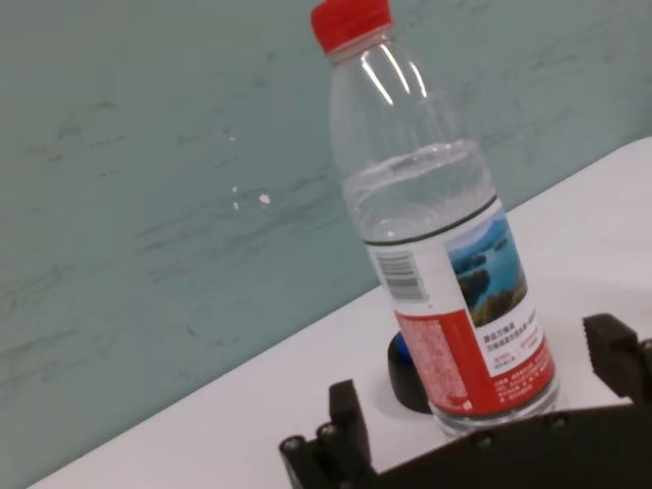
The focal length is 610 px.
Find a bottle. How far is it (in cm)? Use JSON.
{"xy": [426, 211], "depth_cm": 25.2}
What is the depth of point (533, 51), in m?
0.65
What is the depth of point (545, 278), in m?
0.48
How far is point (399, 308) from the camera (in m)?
0.28
